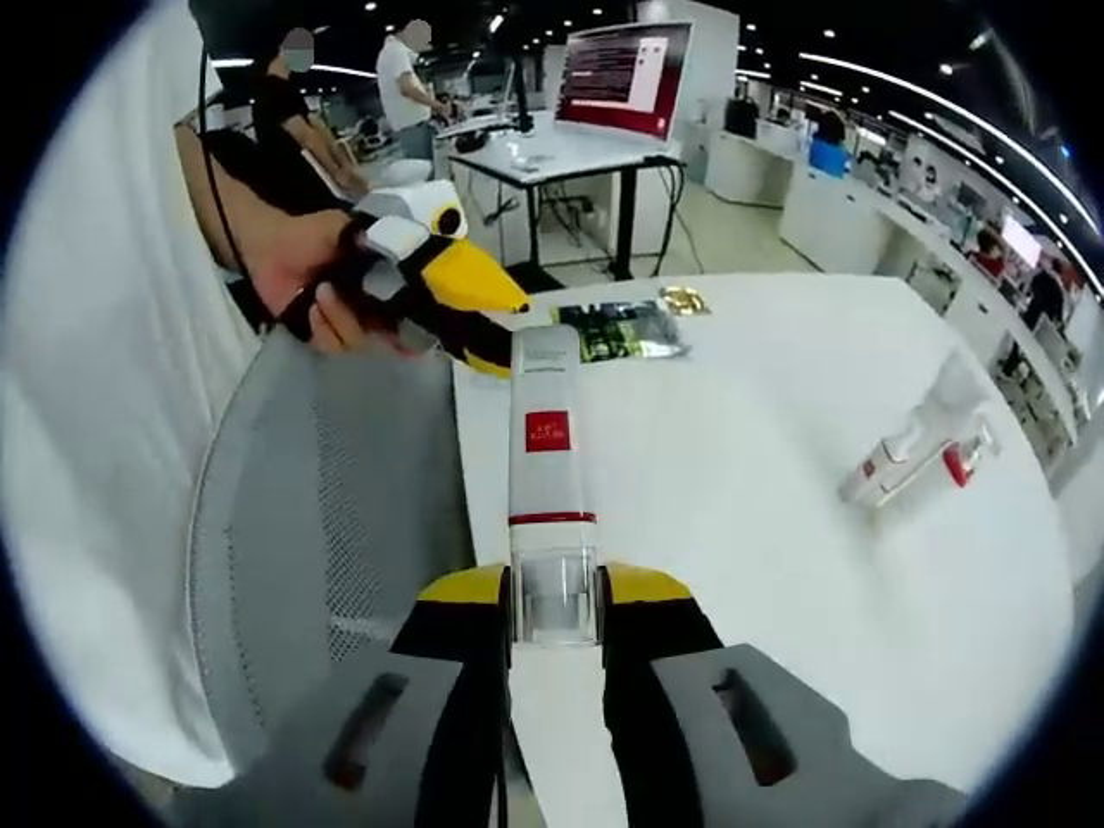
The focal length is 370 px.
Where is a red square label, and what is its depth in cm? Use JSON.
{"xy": [545, 440], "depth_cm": 12.1}
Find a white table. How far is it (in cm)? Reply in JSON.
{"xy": [759, 518], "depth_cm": 27.6}
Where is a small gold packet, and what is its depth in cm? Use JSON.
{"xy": [687, 297], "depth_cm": 48.9}
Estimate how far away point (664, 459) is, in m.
0.319
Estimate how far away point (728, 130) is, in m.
2.426
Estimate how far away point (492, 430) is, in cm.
34.5
